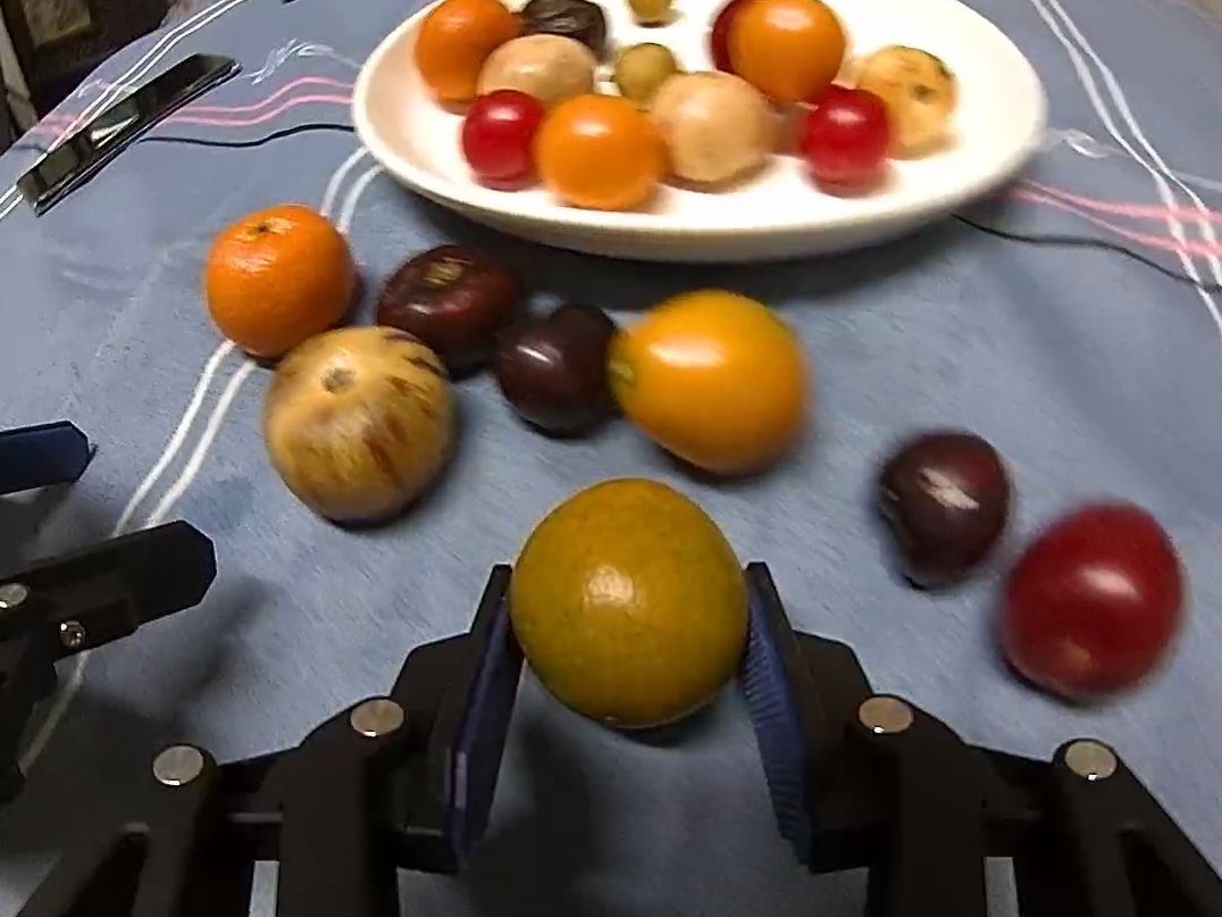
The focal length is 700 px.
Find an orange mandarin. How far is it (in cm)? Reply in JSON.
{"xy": [278, 277], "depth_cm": 16.7}
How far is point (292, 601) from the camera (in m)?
0.140
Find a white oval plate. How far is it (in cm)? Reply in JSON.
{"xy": [986, 178], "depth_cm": 16.4}
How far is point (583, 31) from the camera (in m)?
0.255
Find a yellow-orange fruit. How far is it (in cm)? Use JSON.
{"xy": [710, 380], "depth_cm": 13.2}
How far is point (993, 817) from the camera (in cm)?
6.1
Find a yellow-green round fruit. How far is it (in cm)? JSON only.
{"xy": [628, 601], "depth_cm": 9.6}
